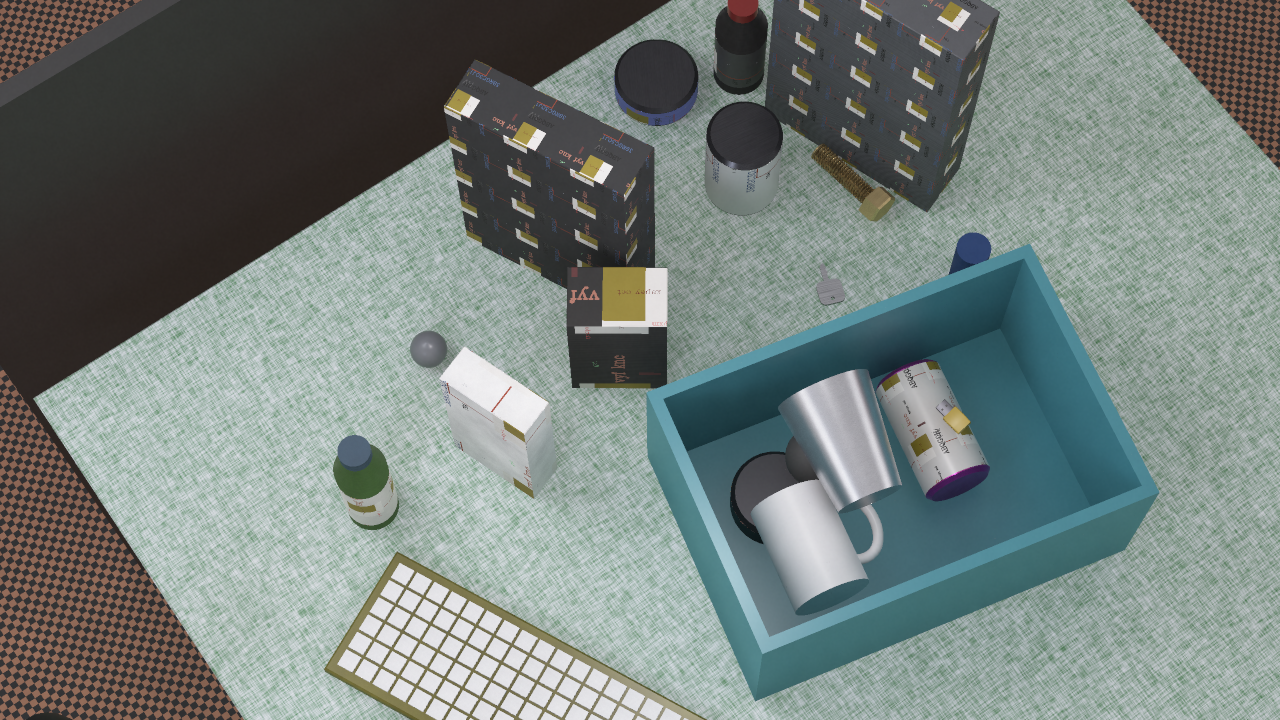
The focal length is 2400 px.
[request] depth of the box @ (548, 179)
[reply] 2.15 metres
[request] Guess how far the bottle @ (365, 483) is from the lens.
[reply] 2.17 metres
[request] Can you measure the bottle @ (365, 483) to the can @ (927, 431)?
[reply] 0.52 metres
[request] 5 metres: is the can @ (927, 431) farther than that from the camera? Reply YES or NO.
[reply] NO
